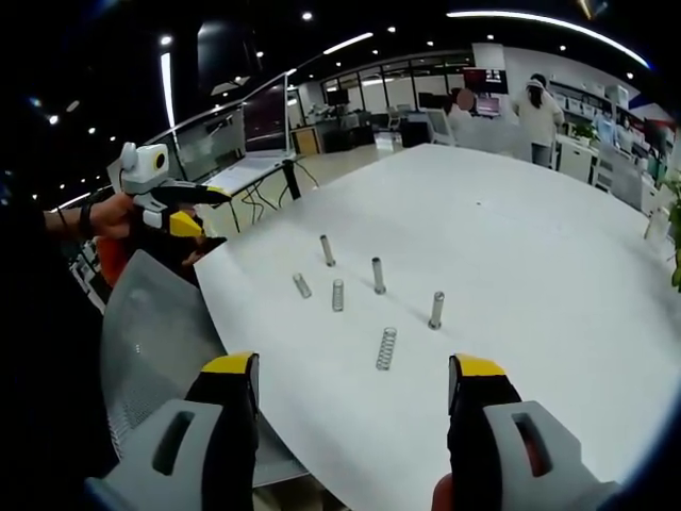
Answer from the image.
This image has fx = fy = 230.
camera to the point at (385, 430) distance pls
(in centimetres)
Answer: 17.6 centimetres or so.
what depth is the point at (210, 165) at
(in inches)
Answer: Approximately 189.8 inches.
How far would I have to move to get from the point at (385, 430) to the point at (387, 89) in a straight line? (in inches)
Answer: That's roughly 255.3 inches.
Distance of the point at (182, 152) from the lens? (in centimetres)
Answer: It's 435.9 centimetres away.
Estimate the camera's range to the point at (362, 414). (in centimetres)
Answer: Maybe 19.5 centimetres.
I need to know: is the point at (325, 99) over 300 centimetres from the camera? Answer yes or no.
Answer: yes
